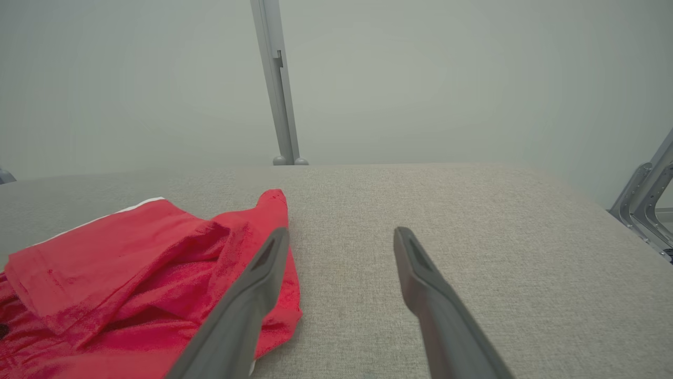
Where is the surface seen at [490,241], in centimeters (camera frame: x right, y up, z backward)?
(15.6, -3.1, -26.1)

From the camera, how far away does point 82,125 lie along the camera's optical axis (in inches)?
28.56

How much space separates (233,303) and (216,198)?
299 millimetres

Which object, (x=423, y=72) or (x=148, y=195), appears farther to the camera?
(x=423, y=72)

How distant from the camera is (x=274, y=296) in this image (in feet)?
0.273

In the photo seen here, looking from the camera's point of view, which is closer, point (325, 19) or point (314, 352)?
point (314, 352)

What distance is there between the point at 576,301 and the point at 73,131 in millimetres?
1153

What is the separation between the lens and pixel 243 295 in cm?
7.3

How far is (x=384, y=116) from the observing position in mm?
657

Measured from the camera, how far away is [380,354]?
0.571 feet

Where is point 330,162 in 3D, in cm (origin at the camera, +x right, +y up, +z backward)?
(-1.6, 13.9, -74.7)

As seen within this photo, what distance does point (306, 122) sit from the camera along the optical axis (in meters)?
0.681

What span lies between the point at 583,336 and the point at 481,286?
7.4 cm

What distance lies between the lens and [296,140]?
2.348ft

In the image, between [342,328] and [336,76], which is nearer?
[342,328]

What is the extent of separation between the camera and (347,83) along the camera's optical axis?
2.020 feet

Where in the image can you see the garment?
[132,279]

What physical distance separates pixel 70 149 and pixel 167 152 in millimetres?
322
